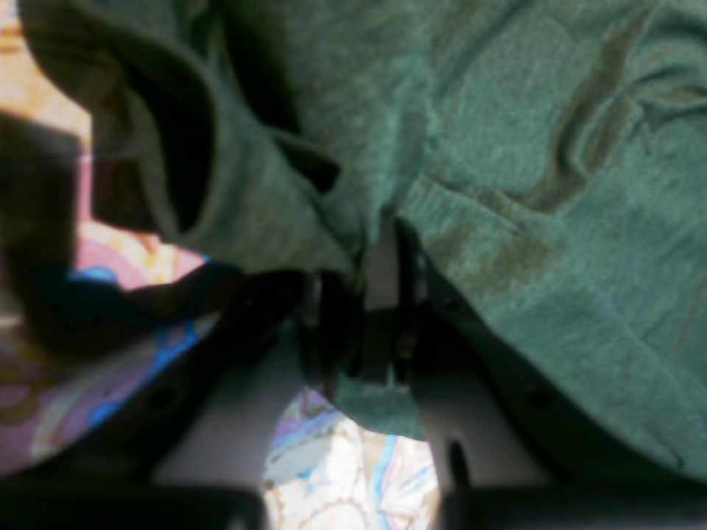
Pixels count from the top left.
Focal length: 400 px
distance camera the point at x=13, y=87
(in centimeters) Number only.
7.8
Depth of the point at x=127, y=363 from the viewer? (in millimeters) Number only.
94
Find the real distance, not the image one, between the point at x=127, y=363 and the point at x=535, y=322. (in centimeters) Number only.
14.2
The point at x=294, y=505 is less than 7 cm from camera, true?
Nope
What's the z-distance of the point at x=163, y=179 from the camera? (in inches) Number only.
3.3
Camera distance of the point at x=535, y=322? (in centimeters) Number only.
15.9
